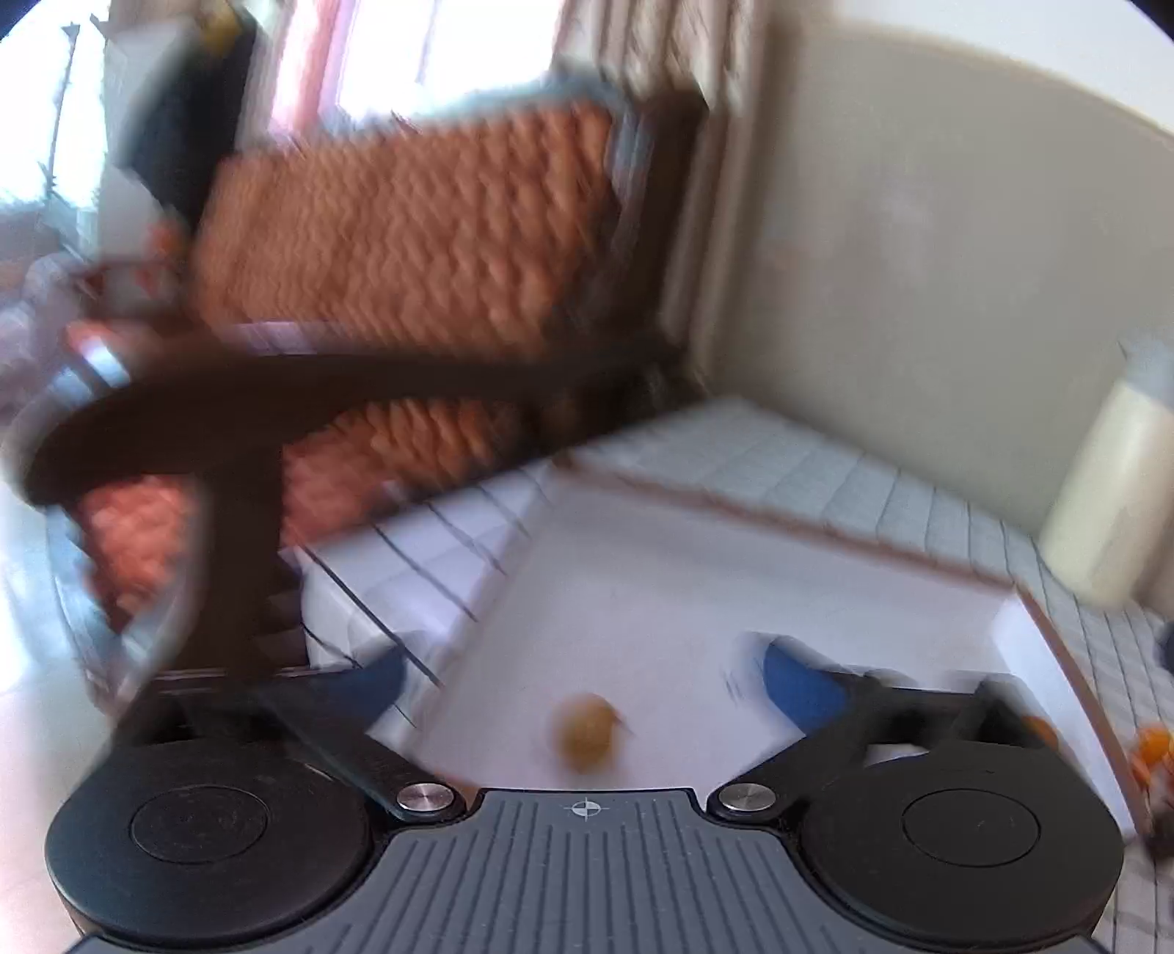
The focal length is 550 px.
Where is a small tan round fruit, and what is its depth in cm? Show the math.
Pixel: (585, 720)
Opposite edges: (555, 733), (614, 733)
Span in the image = 614 − 555 = 59 px
True span ≈ 2.2 cm
Depth = focal length × true span ÷ span in the image = 550 × 2.2 ÷ 59 = 20.5 cm
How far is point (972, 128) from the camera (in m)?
0.400
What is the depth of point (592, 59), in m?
0.566
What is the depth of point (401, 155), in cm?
70.0
